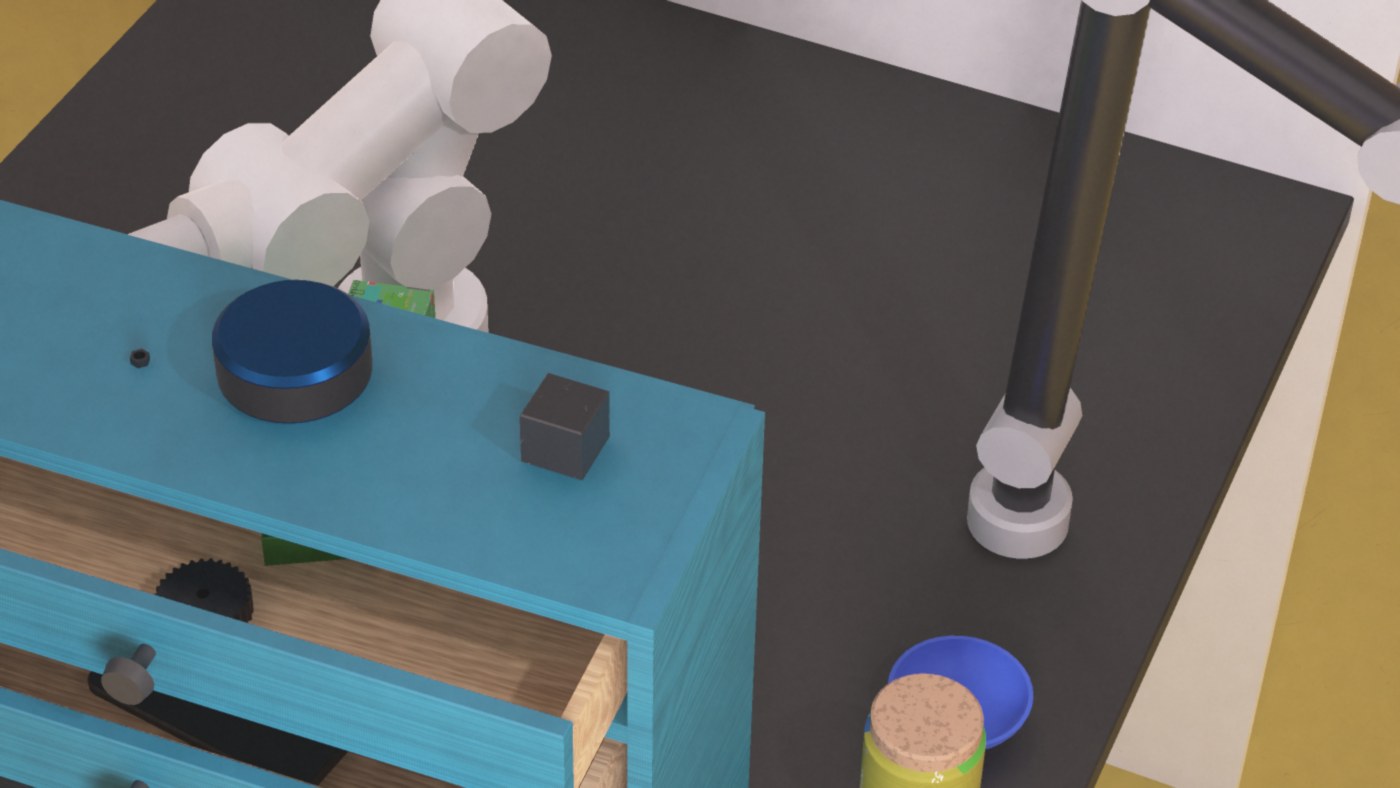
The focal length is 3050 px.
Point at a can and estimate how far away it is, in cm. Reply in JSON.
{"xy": [292, 351], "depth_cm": 163.6}
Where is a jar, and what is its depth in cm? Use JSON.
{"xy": [923, 736], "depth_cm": 189.2}
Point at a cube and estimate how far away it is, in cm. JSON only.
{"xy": [565, 426], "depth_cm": 159.7}
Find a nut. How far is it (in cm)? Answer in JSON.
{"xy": [137, 355], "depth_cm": 167.9}
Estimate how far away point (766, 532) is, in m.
2.182
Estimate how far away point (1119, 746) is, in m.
3.014
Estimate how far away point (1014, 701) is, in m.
2.058
